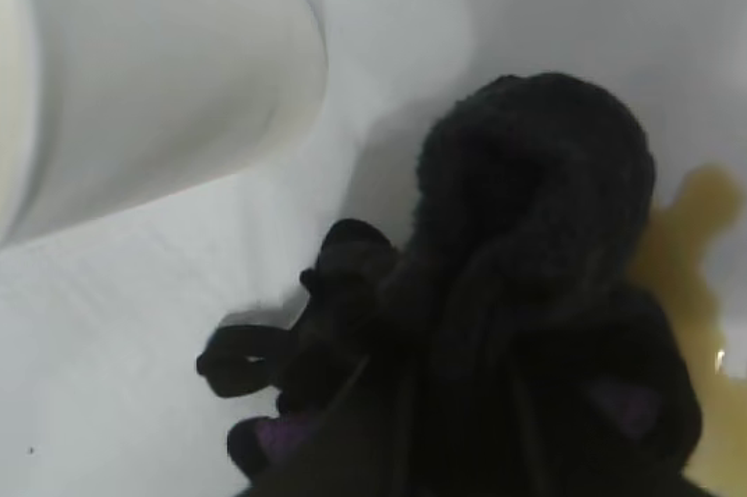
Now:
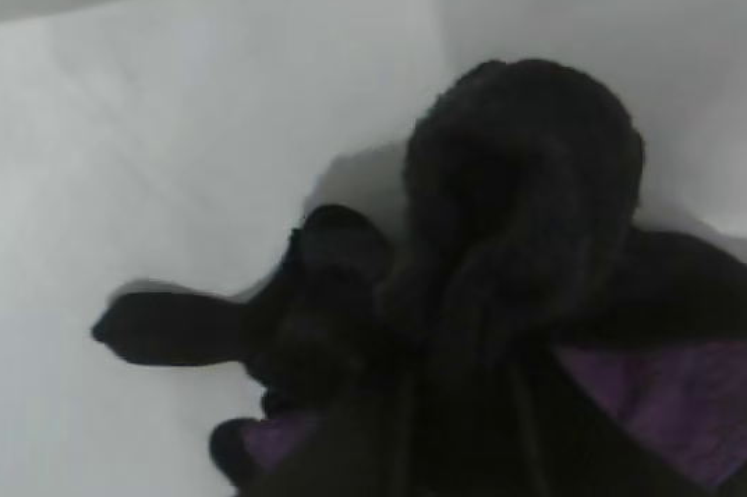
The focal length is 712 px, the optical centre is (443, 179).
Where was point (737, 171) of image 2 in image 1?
[731, 280]
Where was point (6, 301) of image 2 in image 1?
[121, 451]
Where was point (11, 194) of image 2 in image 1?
[124, 354]
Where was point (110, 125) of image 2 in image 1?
[198, 288]
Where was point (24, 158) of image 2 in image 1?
[133, 322]
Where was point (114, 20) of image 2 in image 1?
[198, 200]
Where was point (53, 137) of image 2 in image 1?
[155, 302]
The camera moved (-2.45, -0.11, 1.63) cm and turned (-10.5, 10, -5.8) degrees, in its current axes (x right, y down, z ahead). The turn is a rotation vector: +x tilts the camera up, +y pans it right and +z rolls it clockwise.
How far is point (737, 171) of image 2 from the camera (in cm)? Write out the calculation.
Match in image 1: (731, 280)
Lens distortion: small
With the camera's turn undone = (731, 280) rotated by (10.5, -10, 5.8) degrees = (588, 168)
Disparity in x = 588 - 737 = -149 px
Pixels from centre = 588 - 443 = 145 px
Depth = (focal length * move right - pixels from centre * move ahead) / disparity = (712 * (-2.45) - 145 * 1.63) / (-149) = (-1744.4 - 236.35) / (-149) = -1980.75 / (-149) = 13.3 cm
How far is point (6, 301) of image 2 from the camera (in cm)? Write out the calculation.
Match in image 1: (121, 451)
Lens distortion: small
With the camera's turn undone = (121, 451) rotated by (10.5, -10, 5.8) degrees = (-44, 288)
Disparity in x = -44 - 6 = -50 px
Pixels from centre = -44 - 443 = -487 px
Depth = (focal length * move right - pixels from centre * move ahead) / disparity = (712 * (-2.45) - (-487) * 1.63) / (-50) = (-1744.4 - (-793.81)) / (-50) = -950.59 / (-50) = 19.0 cm
